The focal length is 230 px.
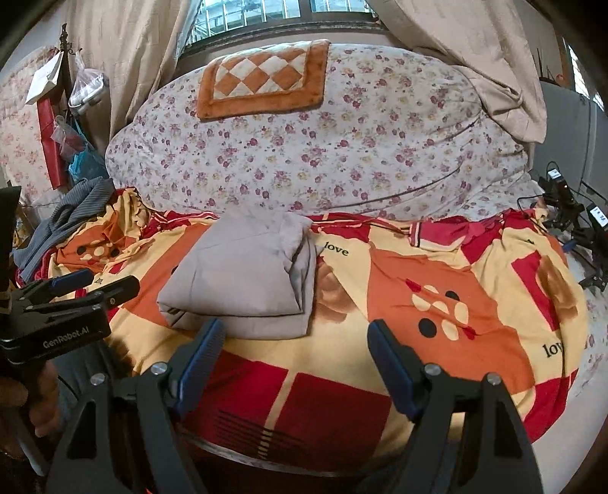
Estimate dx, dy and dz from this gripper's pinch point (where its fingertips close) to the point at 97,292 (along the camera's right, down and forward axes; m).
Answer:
(-0.135, -0.013, -0.013)

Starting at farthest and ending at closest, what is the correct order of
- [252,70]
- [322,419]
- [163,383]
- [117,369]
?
[252,70], [117,369], [322,419], [163,383]

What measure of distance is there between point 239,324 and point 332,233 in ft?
1.028

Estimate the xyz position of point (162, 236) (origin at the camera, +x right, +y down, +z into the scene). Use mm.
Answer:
(-357, -62, 558)

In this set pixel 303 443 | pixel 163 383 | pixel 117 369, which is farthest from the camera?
pixel 117 369

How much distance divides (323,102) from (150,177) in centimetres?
63.9

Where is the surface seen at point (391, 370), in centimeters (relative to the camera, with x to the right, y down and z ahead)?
(4.1, 4.7, 8.4)

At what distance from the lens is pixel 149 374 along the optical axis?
69mm

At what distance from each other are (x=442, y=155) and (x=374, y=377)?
60.0 cm

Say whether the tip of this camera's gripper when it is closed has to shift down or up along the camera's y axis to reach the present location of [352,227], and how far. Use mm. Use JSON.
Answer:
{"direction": "up", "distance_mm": 115}

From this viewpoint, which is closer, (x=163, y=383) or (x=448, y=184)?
(x=163, y=383)

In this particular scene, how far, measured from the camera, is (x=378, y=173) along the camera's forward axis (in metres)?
0.556

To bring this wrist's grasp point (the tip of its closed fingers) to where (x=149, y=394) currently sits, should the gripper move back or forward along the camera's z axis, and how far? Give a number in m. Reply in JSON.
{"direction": "back", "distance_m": 0.070}

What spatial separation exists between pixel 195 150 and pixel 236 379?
2.271ft

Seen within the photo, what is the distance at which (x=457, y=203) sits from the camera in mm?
518

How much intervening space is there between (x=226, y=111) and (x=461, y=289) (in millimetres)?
757

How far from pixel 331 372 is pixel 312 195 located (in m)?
0.455

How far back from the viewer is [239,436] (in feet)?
0.663

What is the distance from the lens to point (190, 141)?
65.5cm

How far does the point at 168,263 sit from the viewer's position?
18.26 inches

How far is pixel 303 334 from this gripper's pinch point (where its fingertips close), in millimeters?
179

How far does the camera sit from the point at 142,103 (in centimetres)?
70.8

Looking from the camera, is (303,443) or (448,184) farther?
(448,184)

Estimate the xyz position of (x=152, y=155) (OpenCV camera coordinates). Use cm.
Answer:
(-53.4, -39.1, 69.8)

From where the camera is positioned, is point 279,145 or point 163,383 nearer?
point 163,383

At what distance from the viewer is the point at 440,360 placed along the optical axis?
0.802 feet

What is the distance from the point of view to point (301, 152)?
0.599 m
